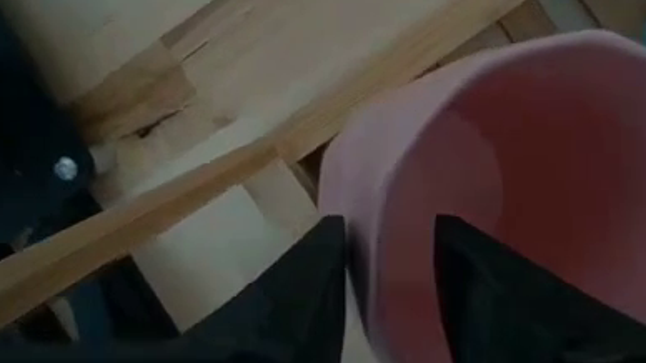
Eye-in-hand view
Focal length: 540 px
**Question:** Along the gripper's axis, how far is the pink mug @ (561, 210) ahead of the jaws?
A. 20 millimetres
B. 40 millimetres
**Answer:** B

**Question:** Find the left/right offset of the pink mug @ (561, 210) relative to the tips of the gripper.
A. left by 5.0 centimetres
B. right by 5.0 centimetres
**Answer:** B

